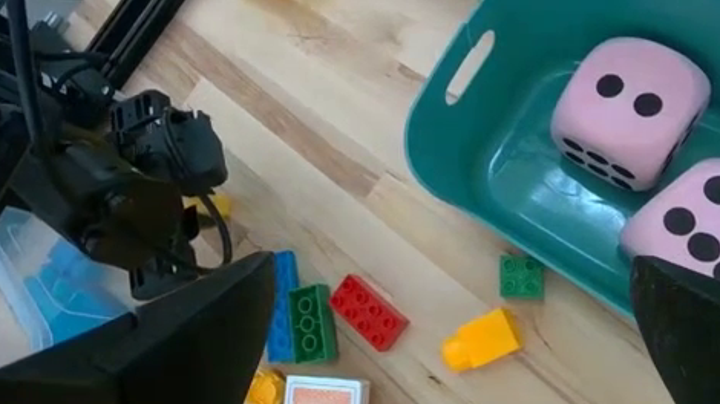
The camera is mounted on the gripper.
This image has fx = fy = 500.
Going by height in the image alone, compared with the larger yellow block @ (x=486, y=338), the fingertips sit higher.
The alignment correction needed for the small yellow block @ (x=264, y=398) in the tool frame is 0.138 meters left and 0.268 meters down.
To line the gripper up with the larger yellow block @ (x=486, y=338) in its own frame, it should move 0.046 meters right and 0.176 meters down.
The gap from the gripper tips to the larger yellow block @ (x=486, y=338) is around 0.275 meters.
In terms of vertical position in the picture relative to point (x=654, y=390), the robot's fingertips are further up.
